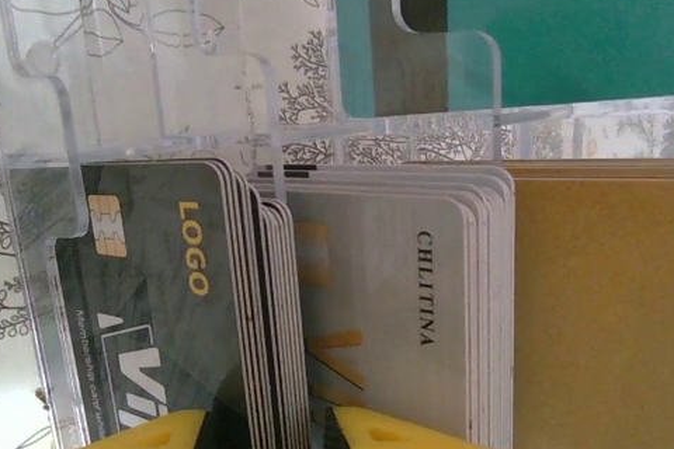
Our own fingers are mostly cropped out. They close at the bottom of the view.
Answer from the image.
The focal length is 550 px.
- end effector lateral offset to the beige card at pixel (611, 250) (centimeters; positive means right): +4.4
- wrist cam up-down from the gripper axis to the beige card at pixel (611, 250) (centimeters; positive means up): +3.9
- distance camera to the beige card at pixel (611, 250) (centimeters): 7.1
